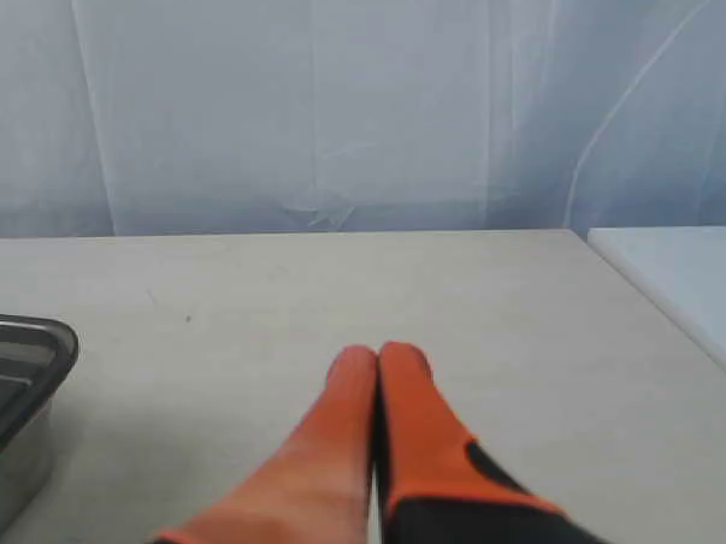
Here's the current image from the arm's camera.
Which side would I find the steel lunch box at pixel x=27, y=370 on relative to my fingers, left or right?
left

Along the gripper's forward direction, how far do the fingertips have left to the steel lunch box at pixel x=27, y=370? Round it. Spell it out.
eighteen centimetres

